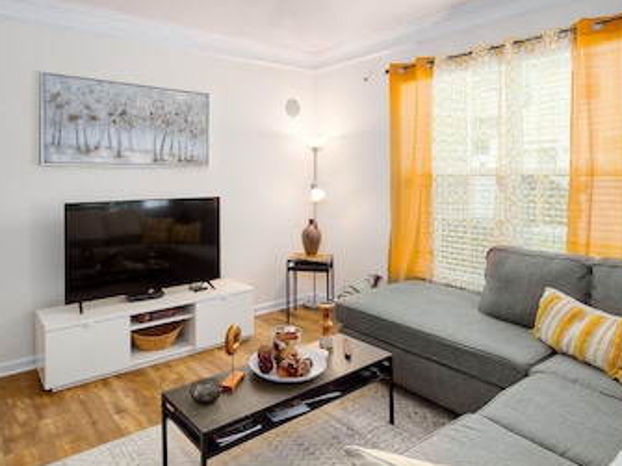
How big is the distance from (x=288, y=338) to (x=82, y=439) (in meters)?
1.22

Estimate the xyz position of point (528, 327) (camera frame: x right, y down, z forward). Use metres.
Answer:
(1.22, 0.52, 2.80)

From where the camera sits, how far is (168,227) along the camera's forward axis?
3299mm

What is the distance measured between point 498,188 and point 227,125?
7.42ft

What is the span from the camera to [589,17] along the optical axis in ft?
9.44

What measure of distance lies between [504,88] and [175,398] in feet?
9.57

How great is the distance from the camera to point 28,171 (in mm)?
2834

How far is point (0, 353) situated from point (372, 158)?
131 inches

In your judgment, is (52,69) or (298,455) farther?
(52,69)

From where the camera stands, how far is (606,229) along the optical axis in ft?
9.58

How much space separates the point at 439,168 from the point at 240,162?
1.72 meters

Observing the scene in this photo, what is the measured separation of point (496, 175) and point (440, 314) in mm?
1129

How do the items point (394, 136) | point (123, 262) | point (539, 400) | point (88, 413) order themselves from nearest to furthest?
point (539, 400)
point (88, 413)
point (123, 262)
point (394, 136)

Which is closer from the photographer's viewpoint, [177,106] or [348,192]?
[177,106]

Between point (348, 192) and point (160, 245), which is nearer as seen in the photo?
point (160, 245)

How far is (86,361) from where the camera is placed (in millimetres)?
2802

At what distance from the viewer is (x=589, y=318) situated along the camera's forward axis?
7.96ft

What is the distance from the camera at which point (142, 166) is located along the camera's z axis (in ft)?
11.0

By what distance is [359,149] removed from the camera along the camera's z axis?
4.26 metres

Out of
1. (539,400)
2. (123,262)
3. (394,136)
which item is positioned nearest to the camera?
(539,400)

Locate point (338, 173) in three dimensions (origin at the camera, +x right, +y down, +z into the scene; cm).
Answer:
(24, -63, 445)

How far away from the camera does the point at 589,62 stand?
2.86 metres

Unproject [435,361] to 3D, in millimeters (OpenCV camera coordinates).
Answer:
(663, 691, 2673)
